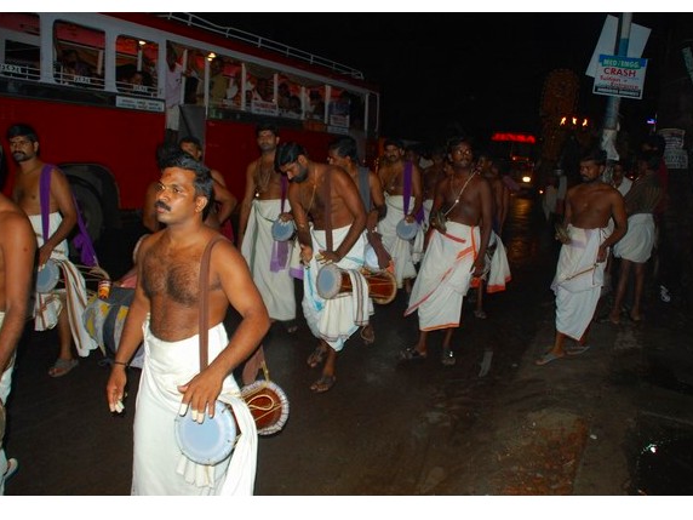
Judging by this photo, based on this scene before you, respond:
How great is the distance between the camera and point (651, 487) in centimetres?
346

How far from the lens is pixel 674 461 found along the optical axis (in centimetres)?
378

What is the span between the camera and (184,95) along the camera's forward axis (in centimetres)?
1017

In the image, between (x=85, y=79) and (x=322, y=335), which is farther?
(x=85, y=79)

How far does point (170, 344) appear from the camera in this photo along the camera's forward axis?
2.52m

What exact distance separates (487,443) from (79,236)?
12.2 ft

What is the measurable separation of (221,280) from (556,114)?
50.1 feet

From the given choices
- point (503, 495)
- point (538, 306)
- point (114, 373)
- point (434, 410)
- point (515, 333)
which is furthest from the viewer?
point (538, 306)

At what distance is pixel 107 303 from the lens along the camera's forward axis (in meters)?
3.81

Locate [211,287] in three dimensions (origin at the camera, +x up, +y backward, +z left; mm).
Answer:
(-118, -2445, 572)

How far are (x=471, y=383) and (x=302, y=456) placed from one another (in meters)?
1.82

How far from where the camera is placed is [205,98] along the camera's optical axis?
1061 cm

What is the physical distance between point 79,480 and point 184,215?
1.78 meters

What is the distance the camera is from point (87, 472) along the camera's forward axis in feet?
10.7

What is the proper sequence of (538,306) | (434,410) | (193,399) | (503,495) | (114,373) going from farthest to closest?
(538,306)
(434,410)
(503,495)
(114,373)
(193,399)

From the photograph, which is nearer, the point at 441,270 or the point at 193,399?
the point at 193,399

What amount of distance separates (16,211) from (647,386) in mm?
4805

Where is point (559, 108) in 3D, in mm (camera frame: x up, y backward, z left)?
(4080, -15744, -5726)

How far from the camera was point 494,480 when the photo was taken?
11.1ft

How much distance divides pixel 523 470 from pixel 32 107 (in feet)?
25.0

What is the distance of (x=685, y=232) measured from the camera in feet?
25.8

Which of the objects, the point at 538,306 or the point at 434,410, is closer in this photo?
the point at 434,410

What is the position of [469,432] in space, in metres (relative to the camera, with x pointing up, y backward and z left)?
(-1.18, -3.99, -0.84)
